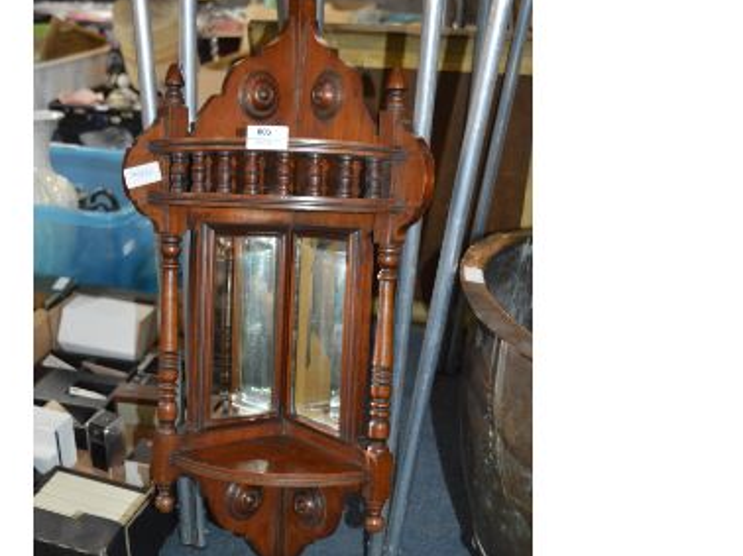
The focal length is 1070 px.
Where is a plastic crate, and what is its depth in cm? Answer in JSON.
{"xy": [95, 230], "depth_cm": 170.5}
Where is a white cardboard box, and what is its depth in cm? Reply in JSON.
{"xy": [107, 327], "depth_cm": 151.9}
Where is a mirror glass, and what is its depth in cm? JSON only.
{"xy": [319, 329], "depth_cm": 106.7}
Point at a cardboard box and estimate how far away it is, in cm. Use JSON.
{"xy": [93, 549], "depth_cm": 113.3}
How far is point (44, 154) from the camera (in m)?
1.848
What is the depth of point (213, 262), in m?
1.062
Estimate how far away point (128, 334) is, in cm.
150.8
